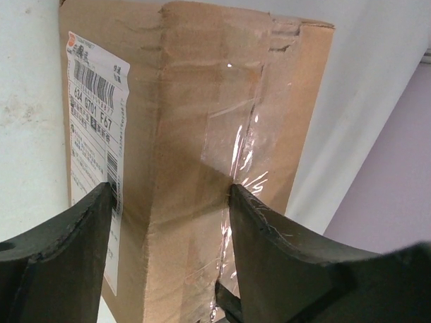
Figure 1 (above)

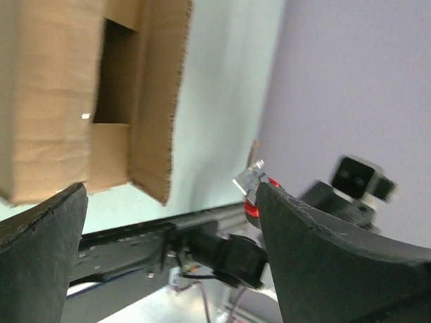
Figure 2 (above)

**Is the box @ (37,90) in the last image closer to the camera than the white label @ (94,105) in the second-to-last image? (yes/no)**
No.

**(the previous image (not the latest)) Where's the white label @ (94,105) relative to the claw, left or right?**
Left.

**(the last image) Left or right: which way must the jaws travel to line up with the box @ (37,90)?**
Left.

